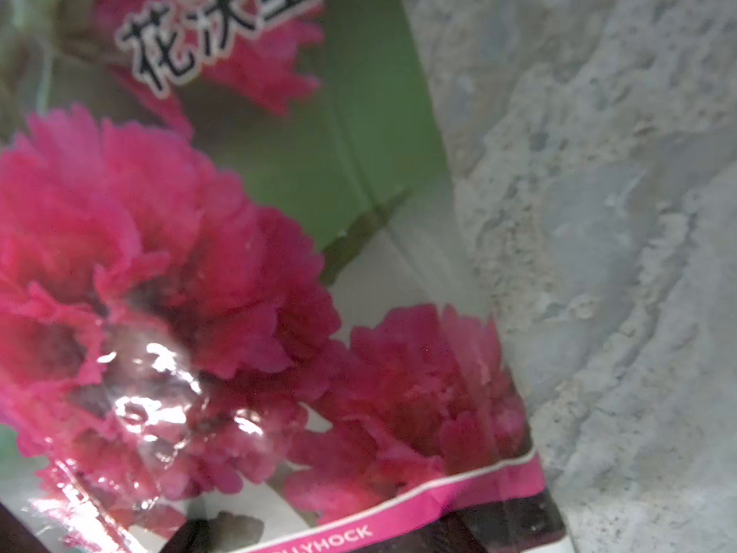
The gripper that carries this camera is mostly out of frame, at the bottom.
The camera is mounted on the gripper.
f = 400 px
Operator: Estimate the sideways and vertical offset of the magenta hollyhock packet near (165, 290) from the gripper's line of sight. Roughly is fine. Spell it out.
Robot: left three centimetres, up six centimetres
